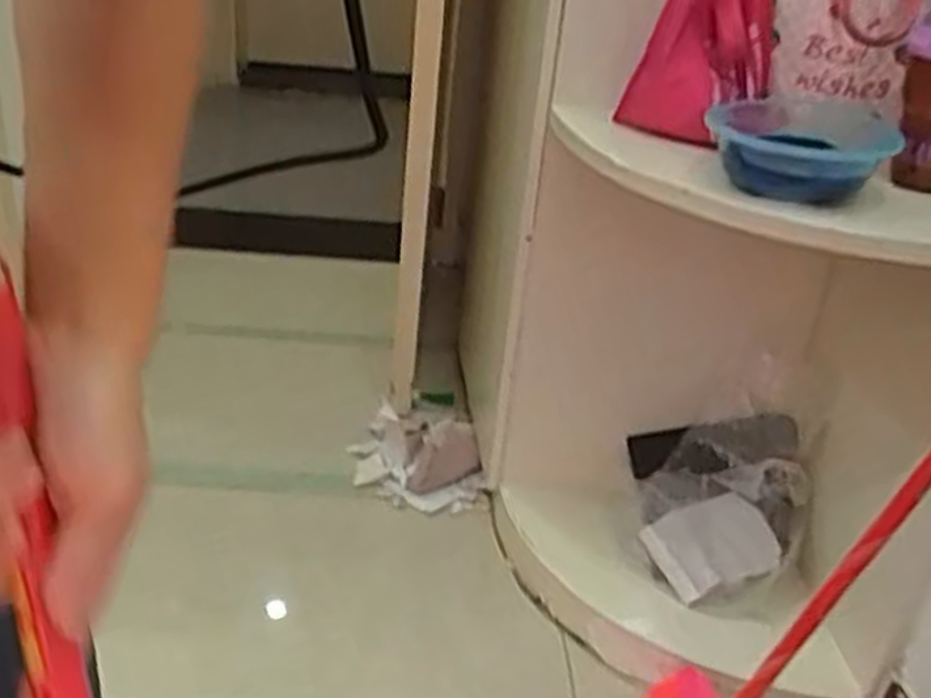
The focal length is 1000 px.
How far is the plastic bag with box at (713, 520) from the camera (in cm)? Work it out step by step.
Edges: (725, 419), (725, 602)
Physical span ≈ 26.2 cm
Apparent span = 602 - 419 = 183 px
Depth = focal length * physical span / apparent span = 1000 * 26.2 / 183 = 143.2 cm
